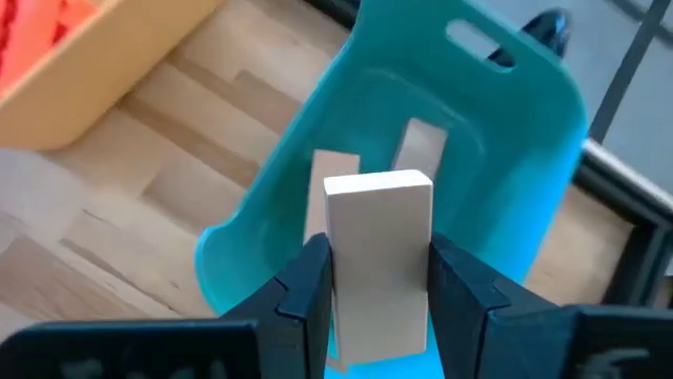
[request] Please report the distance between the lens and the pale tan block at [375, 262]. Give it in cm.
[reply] 10.0 centimetres
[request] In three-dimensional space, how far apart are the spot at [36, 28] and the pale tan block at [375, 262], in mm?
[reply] 241 millimetres
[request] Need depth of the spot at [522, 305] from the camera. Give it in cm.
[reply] 6.2 centimetres
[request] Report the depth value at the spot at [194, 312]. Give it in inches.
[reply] 8.6 inches
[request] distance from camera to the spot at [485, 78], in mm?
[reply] 224 millimetres
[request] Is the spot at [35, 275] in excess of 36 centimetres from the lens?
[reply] no
